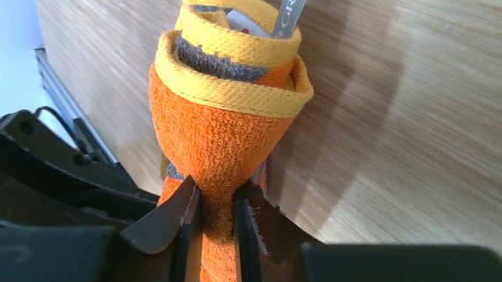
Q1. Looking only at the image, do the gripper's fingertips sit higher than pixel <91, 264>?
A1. Yes.

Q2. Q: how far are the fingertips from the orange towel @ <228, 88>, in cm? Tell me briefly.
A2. From the fingertips, the distance to the orange towel @ <228, 88> comes to 6.1 cm.

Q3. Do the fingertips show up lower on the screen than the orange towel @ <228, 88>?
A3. Yes.

